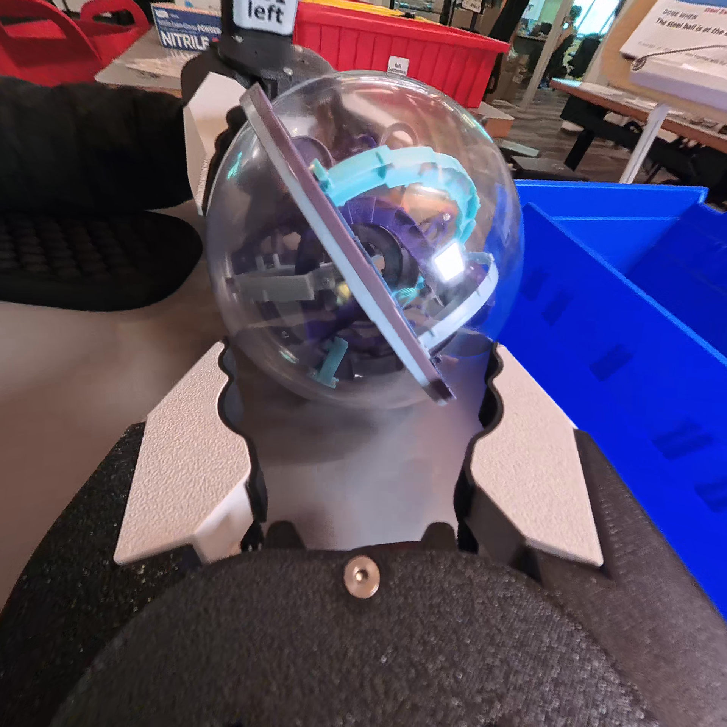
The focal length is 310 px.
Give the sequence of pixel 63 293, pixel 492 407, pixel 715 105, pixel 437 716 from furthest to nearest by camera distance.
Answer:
pixel 715 105 > pixel 63 293 > pixel 492 407 > pixel 437 716

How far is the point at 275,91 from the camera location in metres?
0.191

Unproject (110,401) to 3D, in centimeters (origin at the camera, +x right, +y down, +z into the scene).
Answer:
(-15.5, 2.3, 18.6)

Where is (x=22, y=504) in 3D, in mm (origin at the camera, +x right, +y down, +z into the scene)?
(-165, 68, 148)

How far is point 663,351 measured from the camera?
139 millimetres

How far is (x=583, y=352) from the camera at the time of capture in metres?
0.181

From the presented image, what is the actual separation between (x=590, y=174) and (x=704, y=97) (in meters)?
3.588

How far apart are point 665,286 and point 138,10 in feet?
4.862

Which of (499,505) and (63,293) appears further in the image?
(63,293)

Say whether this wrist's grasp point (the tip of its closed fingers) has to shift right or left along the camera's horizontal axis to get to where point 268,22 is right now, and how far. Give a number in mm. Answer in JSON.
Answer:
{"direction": "left", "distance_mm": 63}

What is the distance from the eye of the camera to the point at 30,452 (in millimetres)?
163

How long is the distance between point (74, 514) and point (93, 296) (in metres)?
0.228

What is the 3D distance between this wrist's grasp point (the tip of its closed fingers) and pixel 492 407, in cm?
7.4

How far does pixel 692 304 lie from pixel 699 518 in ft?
0.791

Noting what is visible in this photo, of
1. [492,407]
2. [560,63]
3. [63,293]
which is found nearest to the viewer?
[492,407]

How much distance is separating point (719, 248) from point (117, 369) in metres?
0.482

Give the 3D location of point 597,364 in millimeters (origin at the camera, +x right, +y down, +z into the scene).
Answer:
(133, 1, 173)

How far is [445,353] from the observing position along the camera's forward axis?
0.375 feet

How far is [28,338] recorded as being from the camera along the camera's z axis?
208mm

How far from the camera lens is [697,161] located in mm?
1193

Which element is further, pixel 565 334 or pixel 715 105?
pixel 715 105

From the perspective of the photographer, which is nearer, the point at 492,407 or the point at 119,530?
the point at 119,530

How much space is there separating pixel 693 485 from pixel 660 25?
45.4cm

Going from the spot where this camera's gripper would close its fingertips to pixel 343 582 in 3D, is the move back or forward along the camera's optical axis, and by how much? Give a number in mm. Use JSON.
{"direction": "back", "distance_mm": 104}

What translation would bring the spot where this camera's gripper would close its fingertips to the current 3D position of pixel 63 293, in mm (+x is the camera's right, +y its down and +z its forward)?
(-217, -36, 68)

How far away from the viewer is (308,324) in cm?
11.1

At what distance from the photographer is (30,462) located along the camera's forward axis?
0.160m
